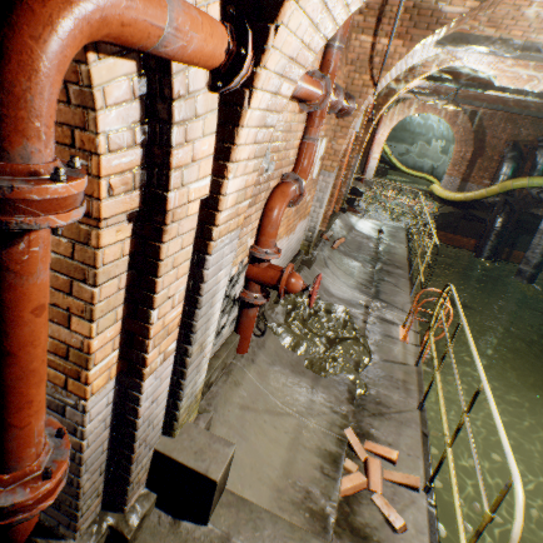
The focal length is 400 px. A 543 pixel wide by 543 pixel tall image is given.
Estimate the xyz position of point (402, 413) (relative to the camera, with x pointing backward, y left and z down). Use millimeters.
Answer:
(-5026, -1497, 1661)

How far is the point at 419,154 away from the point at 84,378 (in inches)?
1172

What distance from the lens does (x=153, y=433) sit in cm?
266

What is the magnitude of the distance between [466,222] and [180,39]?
750 inches

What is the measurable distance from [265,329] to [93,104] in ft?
13.2

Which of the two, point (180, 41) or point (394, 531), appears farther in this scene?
point (394, 531)

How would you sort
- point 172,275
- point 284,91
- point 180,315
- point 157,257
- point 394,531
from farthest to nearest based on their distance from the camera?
point 394,531 > point 180,315 > point 284,91 > point 172,275 > point 157,257

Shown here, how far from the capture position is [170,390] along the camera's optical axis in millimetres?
2735

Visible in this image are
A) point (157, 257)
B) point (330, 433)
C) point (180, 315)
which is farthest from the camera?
point (330, 433)

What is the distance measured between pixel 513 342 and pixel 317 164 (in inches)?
661

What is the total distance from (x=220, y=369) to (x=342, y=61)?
4383 mm

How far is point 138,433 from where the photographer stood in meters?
2.39

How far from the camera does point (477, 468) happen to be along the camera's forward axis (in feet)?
10.3

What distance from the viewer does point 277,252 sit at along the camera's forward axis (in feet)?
13.2

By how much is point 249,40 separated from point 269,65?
19 centimetres

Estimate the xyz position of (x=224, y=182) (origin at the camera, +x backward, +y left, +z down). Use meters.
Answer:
(-2.10, 0.26, -0.48)

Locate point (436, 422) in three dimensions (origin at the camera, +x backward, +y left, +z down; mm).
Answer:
(-13621, -5073, 4726)

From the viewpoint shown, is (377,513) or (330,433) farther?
(330,433)

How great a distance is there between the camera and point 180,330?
8.35 ft

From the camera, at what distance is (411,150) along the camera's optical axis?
94.1 feet

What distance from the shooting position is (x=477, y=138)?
62.9 ft

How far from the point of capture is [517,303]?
52.6 ft

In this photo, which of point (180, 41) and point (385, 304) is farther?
point (385, 304)
